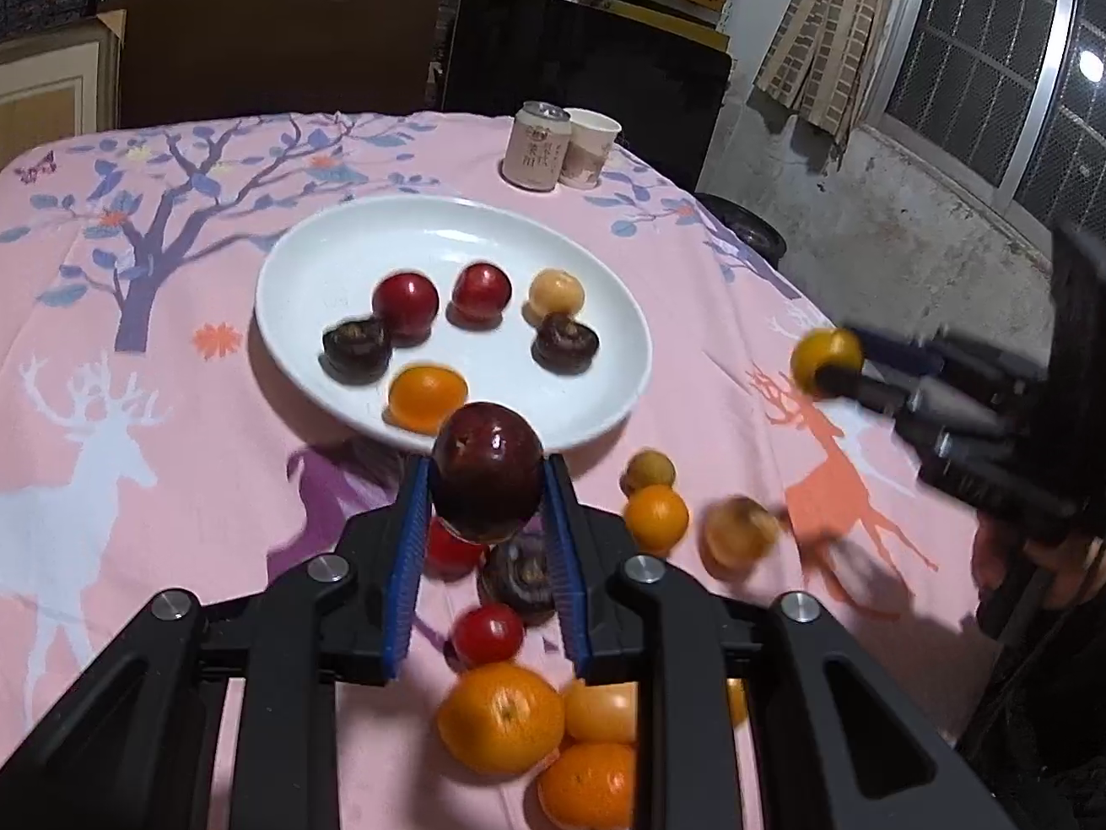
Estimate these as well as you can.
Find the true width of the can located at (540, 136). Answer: About 0.064 metres across.
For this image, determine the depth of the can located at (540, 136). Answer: Roughly 0.519 metres.
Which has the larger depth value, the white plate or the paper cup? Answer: The paper cup sits farther back.
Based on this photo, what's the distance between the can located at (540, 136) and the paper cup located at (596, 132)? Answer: roughly 0.074 metres
